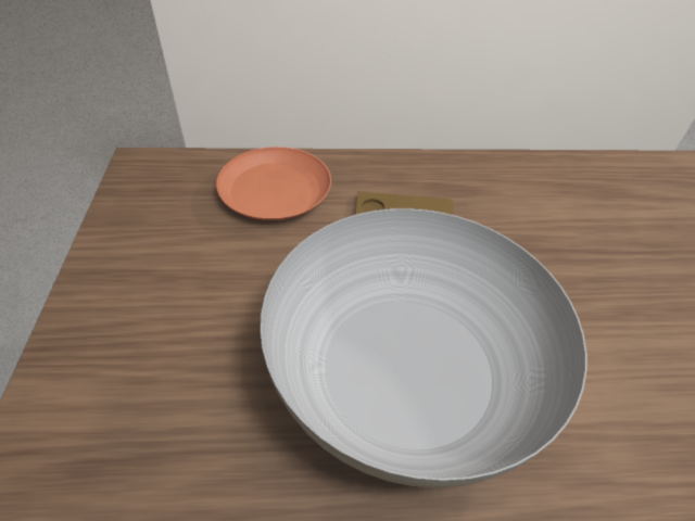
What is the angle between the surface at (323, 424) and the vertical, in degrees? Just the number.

43

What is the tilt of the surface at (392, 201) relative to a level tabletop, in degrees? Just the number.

0

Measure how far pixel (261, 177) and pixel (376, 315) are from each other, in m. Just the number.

0.26

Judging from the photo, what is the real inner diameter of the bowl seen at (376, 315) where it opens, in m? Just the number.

0.25

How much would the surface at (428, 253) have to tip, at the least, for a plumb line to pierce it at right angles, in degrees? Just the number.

58

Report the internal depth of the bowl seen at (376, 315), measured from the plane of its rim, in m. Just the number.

0.08

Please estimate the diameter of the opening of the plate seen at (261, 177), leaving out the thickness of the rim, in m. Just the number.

0.14

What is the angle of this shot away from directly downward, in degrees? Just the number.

43

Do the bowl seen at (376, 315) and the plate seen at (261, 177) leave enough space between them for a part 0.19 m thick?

no

